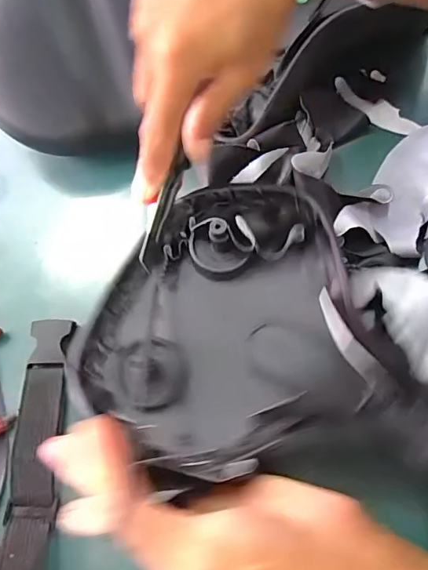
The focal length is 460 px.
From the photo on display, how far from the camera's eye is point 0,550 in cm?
28.9

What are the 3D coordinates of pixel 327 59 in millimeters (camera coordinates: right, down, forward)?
(97, -182, 370)

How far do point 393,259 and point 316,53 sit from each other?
18.0 centimetres

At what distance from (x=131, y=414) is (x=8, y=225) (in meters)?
0.21

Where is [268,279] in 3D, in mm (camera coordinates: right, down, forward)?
(38, -2, 283)

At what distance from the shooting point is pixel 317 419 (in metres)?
0.24

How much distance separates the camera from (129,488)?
0.642 feet

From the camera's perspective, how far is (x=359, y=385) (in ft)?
0.83

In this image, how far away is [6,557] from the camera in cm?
28.5

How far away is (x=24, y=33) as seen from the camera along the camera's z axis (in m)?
0.34

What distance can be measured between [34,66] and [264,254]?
225 millimetres

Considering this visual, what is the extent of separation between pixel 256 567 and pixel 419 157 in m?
0.31

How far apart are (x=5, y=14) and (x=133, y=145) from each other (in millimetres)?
115

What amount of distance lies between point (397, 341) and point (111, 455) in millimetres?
176

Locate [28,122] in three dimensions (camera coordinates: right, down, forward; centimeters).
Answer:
(-13.2, -12.0, 36.6)

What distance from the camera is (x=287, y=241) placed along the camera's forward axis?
0.875ft

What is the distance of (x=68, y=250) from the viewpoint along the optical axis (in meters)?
0.38

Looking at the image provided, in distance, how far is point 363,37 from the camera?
0.36m
